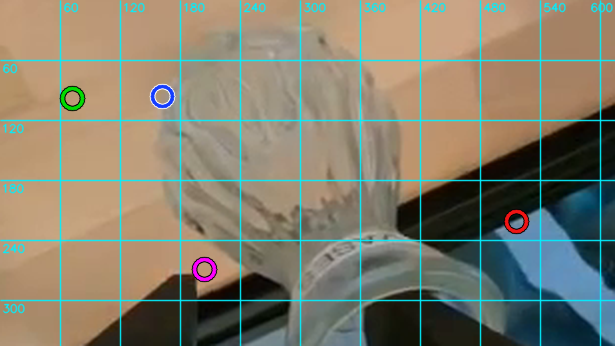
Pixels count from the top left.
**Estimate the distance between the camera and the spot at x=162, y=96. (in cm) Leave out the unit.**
18.7

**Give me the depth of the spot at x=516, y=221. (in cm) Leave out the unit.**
25.4

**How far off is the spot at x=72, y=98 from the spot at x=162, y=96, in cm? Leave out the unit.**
2.6

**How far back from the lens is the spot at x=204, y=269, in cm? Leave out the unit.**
22.5

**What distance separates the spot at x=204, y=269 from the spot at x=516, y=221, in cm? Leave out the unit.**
11.9

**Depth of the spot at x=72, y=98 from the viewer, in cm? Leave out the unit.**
17.8

